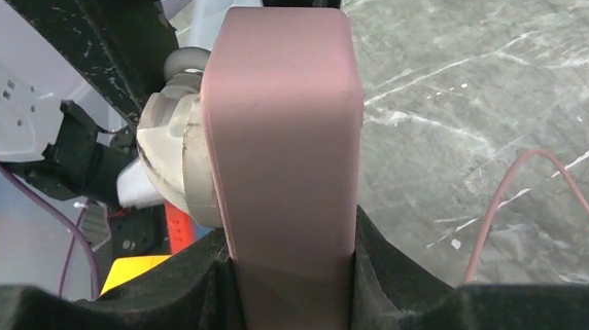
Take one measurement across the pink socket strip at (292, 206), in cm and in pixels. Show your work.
Actual size ≈ 2.6 cm
Endpoints: (219, 206), (355, 206)
Size in the image = 355 − 219 = 136 px
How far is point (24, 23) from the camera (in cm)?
65.2
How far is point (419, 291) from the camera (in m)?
0.076
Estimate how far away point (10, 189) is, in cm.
74.0
